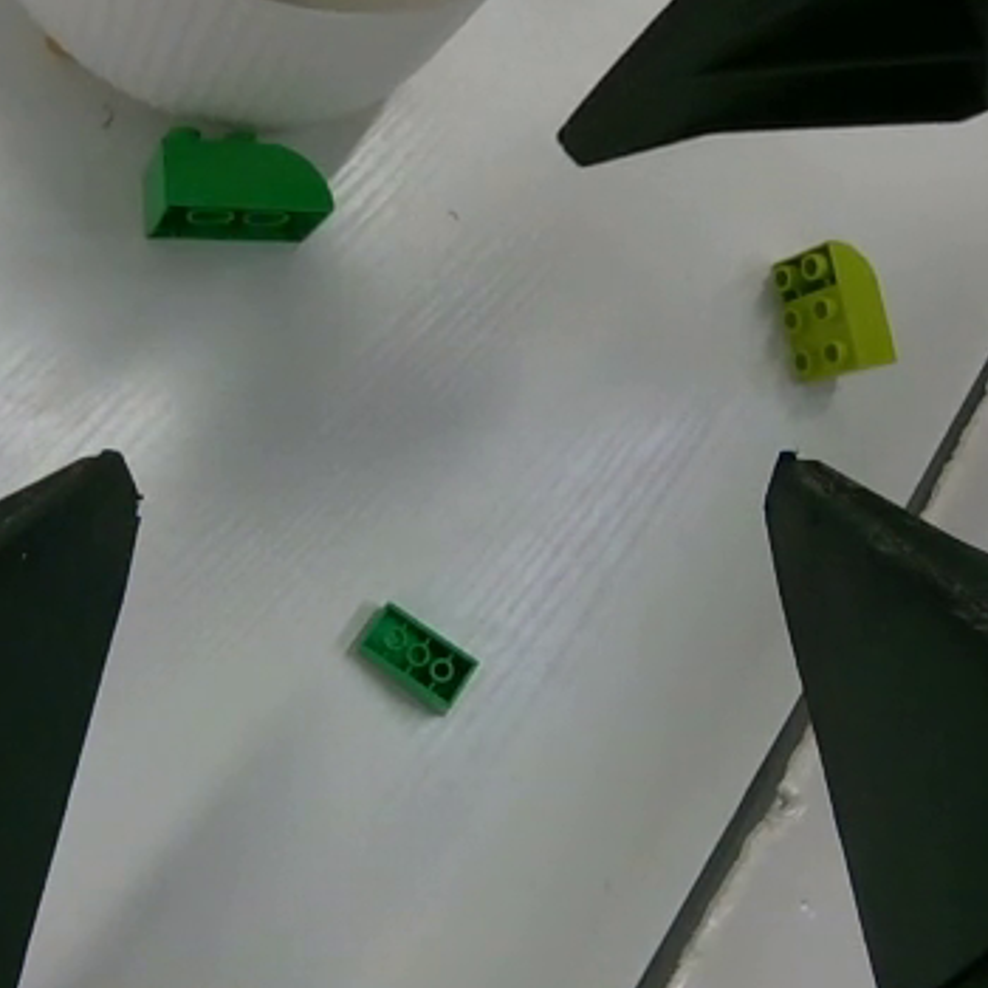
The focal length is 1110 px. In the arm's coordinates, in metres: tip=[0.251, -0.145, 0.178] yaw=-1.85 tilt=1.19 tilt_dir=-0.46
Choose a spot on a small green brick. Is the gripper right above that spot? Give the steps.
Small green brick: pixel (402, 645)
Spot straight below the gripper: (214, 580)
Error right in the picture ≈ 0.052 m
Error up in the picture ≈ -0.017 m
Picture right, in the arm's axes = (cos(yaw), sin(yaw)) = (cos(-1.85), sin(-1.85)) = (-0.276, -0.961)
Picture up, in the arm's axes = (-sin(yaw), cos(yaw)) = (0.961, -0.276)
Move = error right × picture right + error up × picture up = 0.052 × (-0.276, -0.961) + (-0.017) × (0.961, -0.276) = (-0.031, -0.045) m
Goal = tip + move = (0.251, -0.145) + (-0.031, -0.045) = (0.220, -0.190) m
Distance to move = √((-0.031)² + (-0.045)²) = 0.055 m
Lined up (within 0.02 m)? 0.055 ≥ 0.02, so no
